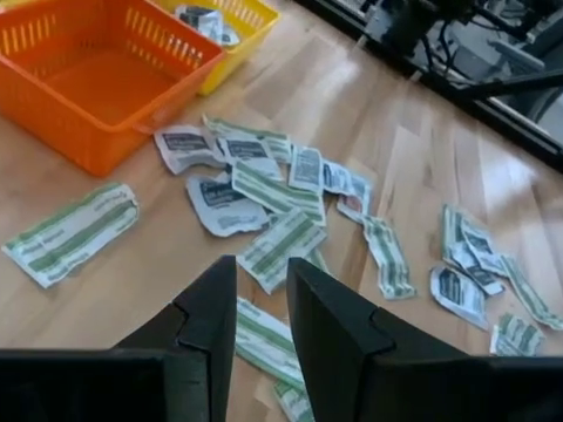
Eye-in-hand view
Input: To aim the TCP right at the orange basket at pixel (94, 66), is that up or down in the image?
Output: up
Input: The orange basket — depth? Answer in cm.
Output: 32.0
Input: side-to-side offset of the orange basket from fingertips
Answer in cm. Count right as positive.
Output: -12.5
